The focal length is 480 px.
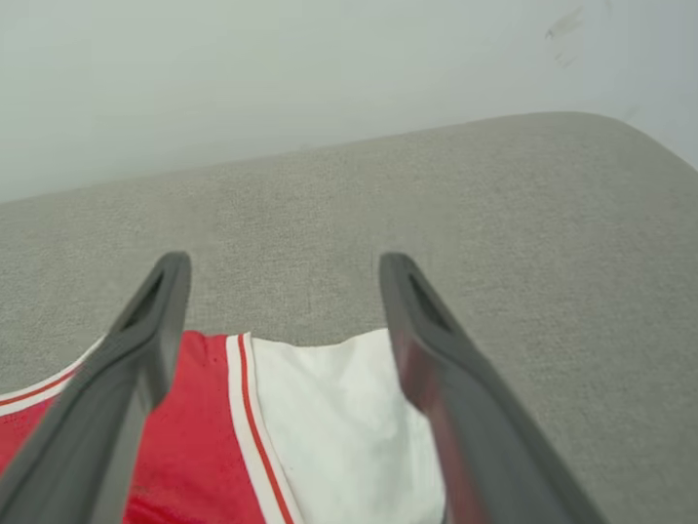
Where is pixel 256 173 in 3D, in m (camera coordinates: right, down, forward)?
(-0.094, -0.091, 0.473)

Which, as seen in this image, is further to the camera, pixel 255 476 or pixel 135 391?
pixel 255 476

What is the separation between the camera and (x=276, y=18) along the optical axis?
1.865ft

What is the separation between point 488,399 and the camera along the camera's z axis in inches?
3.08

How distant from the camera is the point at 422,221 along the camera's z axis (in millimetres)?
382

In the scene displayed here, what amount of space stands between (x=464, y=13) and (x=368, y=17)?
118mm

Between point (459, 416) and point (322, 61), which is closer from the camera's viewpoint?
point (459, 416)

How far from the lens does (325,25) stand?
58.3cm

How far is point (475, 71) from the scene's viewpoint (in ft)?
2.127

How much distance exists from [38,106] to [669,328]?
726mm

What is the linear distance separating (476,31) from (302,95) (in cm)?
23.2

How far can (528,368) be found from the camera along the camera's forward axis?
11.14 inches

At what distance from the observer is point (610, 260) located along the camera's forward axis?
1.123ft

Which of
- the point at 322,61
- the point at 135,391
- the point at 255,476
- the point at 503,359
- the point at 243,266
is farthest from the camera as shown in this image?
the point at 322,61

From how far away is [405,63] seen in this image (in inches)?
24.79

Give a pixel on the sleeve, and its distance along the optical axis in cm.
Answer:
(352, 439), 25.0 cm

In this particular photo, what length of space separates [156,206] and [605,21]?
59.5 centimetres

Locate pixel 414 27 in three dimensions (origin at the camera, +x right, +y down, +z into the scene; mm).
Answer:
(82, -295, 601)
